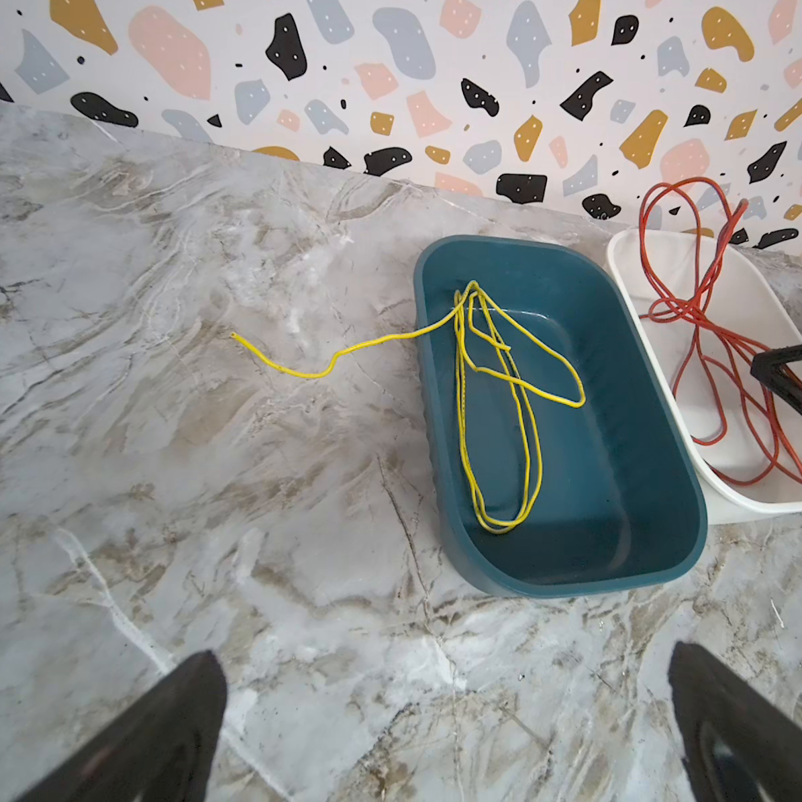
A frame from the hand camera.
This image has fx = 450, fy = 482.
Q1. Approach-axis distance from fingertips to the teal tray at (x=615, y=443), please. Answer in inches. Use a full sentence.
A1. Ignoring sideways offset, the teal tray is ahead of the fingertips along the gripper's pointing direction by 9.2 inches.

Q2. Test item: indicate whether the teal tray is located left or right of the gripper. Use a full sentence.
A2. To line up with the teal tray, the gripper must shift right.

